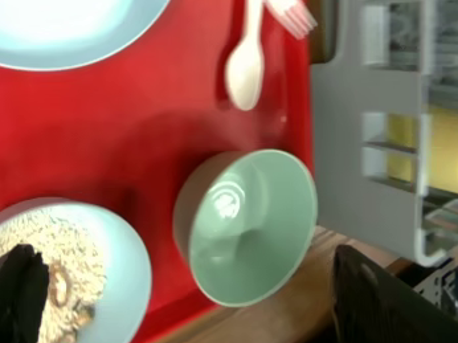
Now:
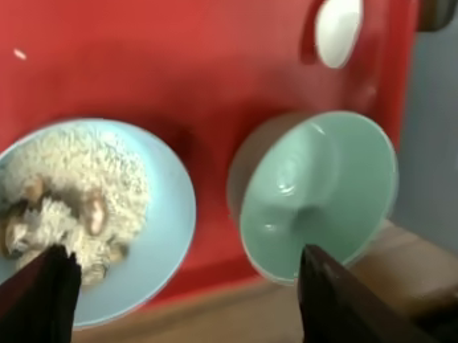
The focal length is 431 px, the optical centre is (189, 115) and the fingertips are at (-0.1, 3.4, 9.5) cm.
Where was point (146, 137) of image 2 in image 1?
[91, 206]
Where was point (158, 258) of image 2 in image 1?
[122, 313]
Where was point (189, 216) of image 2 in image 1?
[144, 266]
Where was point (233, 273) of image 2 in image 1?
[194, 306]
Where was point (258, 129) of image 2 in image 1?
[191, 176]
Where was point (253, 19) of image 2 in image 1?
[171, 81]
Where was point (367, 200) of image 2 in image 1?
[295, 216]
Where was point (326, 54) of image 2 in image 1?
[239, 100]
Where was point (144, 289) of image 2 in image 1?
out of view
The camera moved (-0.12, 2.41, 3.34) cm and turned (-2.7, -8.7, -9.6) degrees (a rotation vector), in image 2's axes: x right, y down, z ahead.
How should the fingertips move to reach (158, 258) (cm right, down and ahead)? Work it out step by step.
Same point in image 1: (122, 313)
Lens distortion: small
With the camera's turn undone = (122, 313) rotated by (2.7, 8.7, 9.6) degrees = (159, 278)
Disparity in y = 278 − 258 = 20 px
Pixels from centre = 278 − 115 = 163 px
Depth = (focal length × move down − pixels from centre × move ahead) ÷ disparity = (431 × 2.41 − 163 × 3.34) ÷ 20 = (1038.71 − 544.42) ÷ 20 = 494.29 ÷ 20 = 24.7 cm
Right of the camera = (x − centre x) × depth ÷ focal length = (158 − 189) × 24.7 ÷ 431 = -1.8 cm
Down from the camera = (y − centre y) × depth ÷ focal length = (258 − 115) × 24.7 ÷ 431 = 8.2 cm
From the fingertips = (right, down, depth) − fingertips = (-1.8, 8.2, 24.7) − (-0.1, 3.4, 9.5) = (-1.7, 4.8, 15.2) cm
Between the fingers? no
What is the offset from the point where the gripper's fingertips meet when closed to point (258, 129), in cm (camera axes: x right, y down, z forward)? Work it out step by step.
Same point in image 1: (191, 176)
Lens distortion: small
With the camera's turn undone = (191, 176) rotated by (2.7, 8.7, 9.6) degrees = (248, 161)
Disparity in y = 161 − 129 = 32 px
Pixels from centre = 161 − 115 = 46 px
Depth = (focal length × move down − pixels from centre × move ahead) ÷ disparity = (431 × 2.41 − 46 × 3.34) ÷ 32 = (1038.71 − 153.64) ÷ 32 = 885.07 ÷ 32 = 27.7 cm
Right of the camera = (x − centre x) × depth ÷ focal length = (258 − 189) × 27.7 ÷ 431 = 4.4 cm
Down from the camera = (y − centre y) × depth ÷ focal length = (129 − 115) × 27.7 ÷ 431 = 0.9 cm
From the fingertips = (right, down, depth) − fingertips = (4.4, 0.9, 27.7) − (-0.1, 3.4, 9.5) = (4.5, -2.5, 18.2) cm
Between the fingers? no
